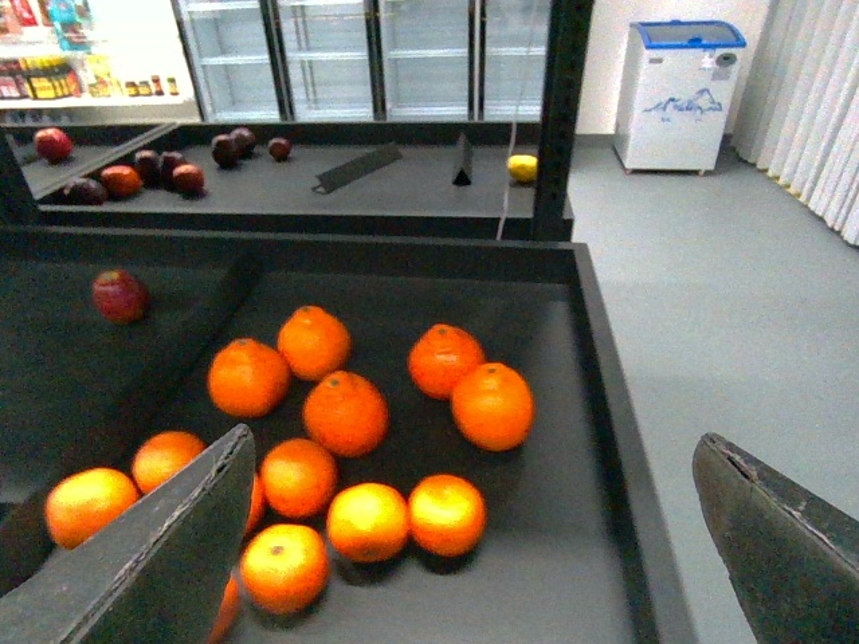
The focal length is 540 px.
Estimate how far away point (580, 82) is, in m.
0.802
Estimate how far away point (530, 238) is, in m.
1.002
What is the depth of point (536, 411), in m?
0.684
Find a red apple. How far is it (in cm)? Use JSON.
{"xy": [118, 297], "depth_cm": 83.7}
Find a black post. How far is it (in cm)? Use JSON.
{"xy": [557, 121], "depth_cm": 84.3}
